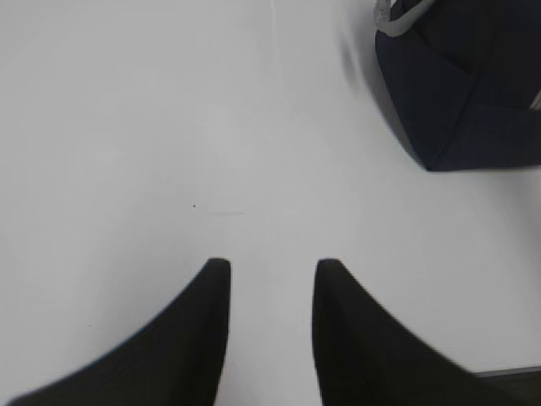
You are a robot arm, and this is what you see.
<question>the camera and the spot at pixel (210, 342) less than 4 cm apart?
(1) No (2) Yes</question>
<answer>1</answer>
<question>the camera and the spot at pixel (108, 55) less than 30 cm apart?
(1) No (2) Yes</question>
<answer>1</answer>
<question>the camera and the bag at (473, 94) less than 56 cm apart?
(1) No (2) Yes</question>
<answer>2</answer>
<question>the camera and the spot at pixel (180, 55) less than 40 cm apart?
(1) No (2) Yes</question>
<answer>1</answer>
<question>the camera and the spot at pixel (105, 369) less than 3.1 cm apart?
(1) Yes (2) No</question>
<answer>2</answer>
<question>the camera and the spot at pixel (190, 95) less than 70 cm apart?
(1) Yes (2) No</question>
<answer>1</answer>
